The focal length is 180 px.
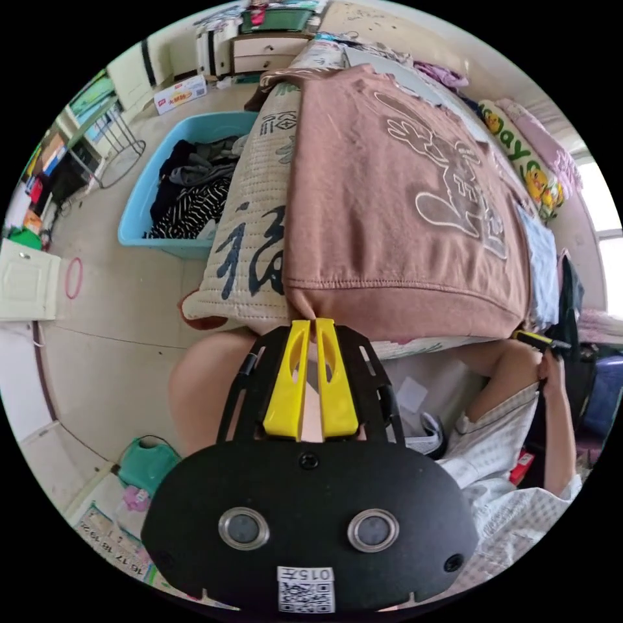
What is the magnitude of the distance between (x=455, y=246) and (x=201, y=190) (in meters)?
0.583

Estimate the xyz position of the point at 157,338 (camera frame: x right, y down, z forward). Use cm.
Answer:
(-54.2, 6.8, 48.6)

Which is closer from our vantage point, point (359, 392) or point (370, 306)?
point (359, 392)

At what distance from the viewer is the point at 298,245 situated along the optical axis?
12.8 centimetres

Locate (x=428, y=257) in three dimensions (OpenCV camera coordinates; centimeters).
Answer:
(11.4, -6.0, 15.4)

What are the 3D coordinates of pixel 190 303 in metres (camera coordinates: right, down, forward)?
(-0.139, -0.017, 0.177)

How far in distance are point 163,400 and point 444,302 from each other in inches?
32.75

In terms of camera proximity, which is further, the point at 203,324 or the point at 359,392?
the point at 203,324

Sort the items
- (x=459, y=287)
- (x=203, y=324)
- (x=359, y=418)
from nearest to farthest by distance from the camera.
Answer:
(x=359, y=418)
(x=459, y=287)
(x=203, y=324)

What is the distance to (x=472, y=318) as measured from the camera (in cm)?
18.0

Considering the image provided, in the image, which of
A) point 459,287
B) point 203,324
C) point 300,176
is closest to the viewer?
point 300,176

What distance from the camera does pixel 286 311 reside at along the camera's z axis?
0.146 metres

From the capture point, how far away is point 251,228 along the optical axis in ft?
0.466

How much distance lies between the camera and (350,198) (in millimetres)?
148

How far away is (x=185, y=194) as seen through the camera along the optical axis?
13.53 inches

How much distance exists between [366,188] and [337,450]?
20.3cm

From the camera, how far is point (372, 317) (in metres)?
0.151

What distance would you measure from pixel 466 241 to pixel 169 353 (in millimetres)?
801

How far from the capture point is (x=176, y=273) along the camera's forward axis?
1.635ft

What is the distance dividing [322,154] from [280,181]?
0.052m

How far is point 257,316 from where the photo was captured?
0.488 ft

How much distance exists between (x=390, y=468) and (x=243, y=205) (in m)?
0.209

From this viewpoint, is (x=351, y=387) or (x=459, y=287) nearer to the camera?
(x=351, y=387)
